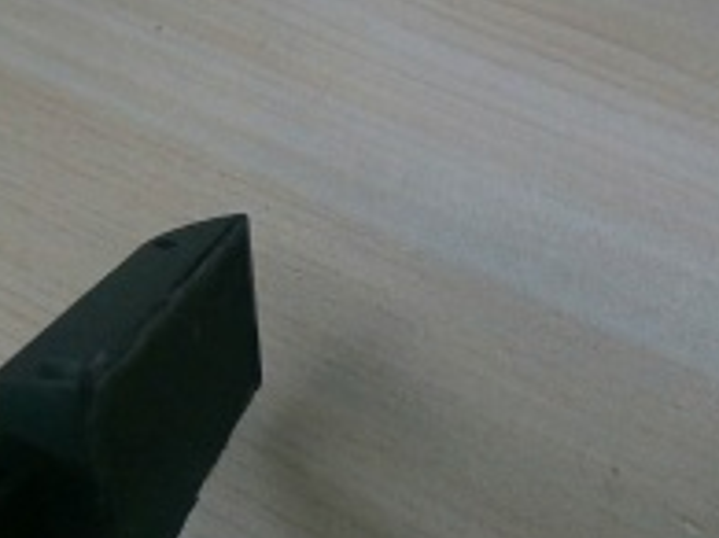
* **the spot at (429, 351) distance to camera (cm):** 11.1
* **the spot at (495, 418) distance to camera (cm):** 10.5
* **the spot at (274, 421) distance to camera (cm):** 11.2
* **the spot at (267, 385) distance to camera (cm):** 11.5
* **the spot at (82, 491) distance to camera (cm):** 6.7
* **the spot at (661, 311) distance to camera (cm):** 10.7
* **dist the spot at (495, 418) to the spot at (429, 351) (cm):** 1.3
